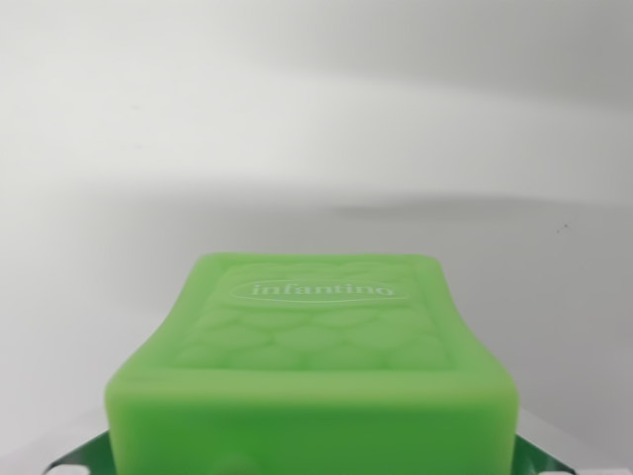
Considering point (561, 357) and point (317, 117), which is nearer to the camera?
point (317, 117)

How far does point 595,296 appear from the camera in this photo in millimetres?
162

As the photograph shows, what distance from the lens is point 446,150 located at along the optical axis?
0.148m

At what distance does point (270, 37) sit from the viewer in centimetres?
13.9

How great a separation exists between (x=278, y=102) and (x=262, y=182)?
0.078ft

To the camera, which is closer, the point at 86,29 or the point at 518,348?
the point at 86,29

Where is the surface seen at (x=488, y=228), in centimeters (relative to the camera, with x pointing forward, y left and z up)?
(15.5, -5.0, 0.3)

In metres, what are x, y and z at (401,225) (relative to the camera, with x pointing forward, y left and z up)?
(0.154, -0.024, 0.004)

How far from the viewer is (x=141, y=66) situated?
0.462ft

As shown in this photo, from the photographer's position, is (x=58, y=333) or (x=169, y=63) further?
(x=58, y=333)

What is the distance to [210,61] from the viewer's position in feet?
0.461

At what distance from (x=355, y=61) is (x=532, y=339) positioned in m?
0.105

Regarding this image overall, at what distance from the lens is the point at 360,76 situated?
142mm

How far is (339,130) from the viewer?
14.6 cm

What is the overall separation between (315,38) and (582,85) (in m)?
0.077

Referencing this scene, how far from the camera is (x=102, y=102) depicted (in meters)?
0.143

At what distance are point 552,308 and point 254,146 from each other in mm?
107

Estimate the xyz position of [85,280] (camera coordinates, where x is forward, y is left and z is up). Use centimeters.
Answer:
(15.9, 7.5, -1.3)

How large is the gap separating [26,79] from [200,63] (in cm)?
4.9

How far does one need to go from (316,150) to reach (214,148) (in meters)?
0.030

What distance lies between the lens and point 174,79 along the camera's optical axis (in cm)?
14.2
